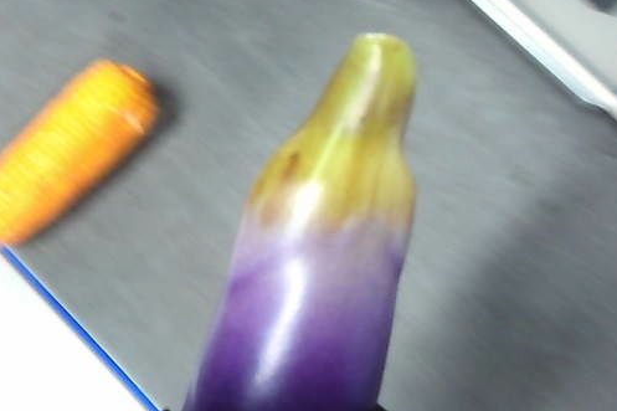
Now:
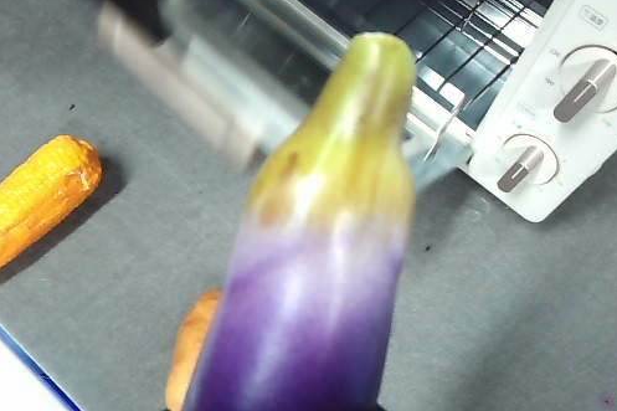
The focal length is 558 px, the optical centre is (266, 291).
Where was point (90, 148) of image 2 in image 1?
[137, 77]
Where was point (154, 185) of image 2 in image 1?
[212, 120]
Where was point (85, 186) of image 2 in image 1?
[132, 125]
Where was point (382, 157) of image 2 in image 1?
moved
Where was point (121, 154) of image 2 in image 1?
[174, 79]
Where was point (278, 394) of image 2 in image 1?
moved
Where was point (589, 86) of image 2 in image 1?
out of view
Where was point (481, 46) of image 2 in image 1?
out of view
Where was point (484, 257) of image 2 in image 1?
[612, 220]
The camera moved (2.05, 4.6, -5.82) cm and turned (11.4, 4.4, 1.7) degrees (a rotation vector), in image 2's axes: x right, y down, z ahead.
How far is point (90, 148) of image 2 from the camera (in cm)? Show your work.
Same point in image 1: (137, 77)
Lens distortion: small
Without the rotation = (137, 77) rotated by (-11.4, -4.4, -1.7) degrees = (95, 198)
Disparity in y = 198 − 148 = 50 px
Pixels from centre = 198 − 291 = -93 px
Depth = (focal length × move down − pixels from centre × move ahead) / disparity = (558 × 4.6 − (-93) × (-5.82)) / 50 = (2566.8 − 541.26) / 50 = 2025.54 / 50 = 40.5 cm
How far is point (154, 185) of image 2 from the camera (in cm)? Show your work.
Same point in image 1: (212, 120)
Lens distortion: small
Without the rotation = (212, 120) rotated by (-11.4, -4.4, -1.7) degrees = (168, 237)
Disparity in y = 237 − 185 = 52 px
Pixels from centre = 237 − 291 = -54 px
Depth = (focal length × move down − pixels from centre × move ahead) / disparity = (558 × 4.6 − (-54) × (-5.82)) / 52 = (2566.8 − 314.28) / 52 = 2252.52 / 52 = 43.3 cm
